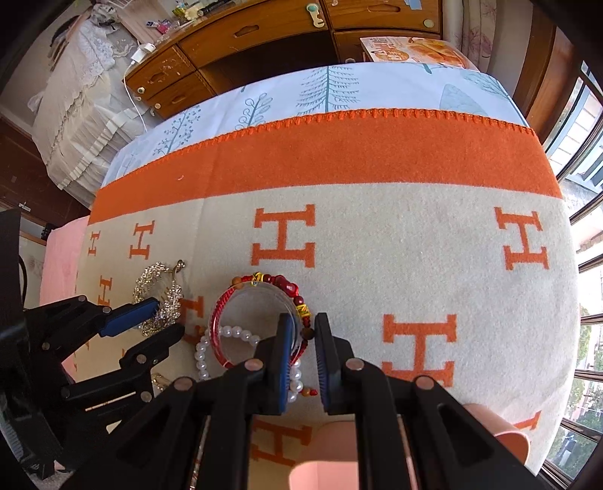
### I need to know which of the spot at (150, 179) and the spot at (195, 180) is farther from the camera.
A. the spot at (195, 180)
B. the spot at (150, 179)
B. the spot at (150, 179)

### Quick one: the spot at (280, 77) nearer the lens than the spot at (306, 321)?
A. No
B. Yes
A. No

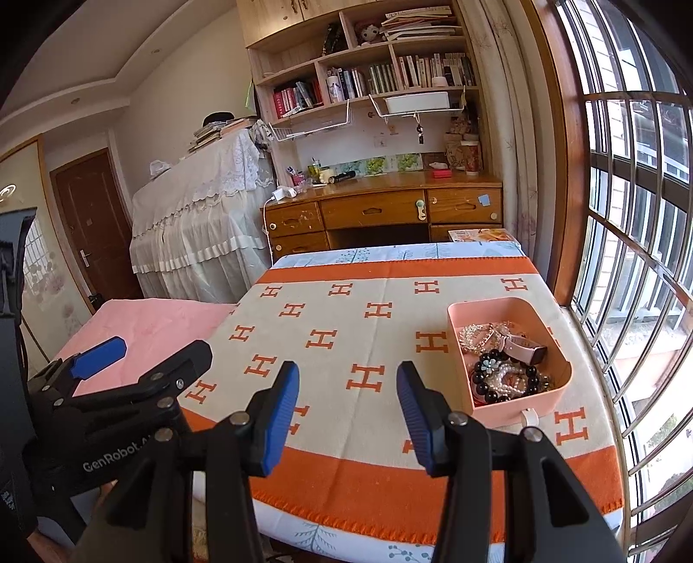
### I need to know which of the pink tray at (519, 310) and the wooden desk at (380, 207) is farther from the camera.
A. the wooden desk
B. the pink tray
A. the wooden desk

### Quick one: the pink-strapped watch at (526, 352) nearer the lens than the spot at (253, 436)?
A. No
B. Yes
A. No

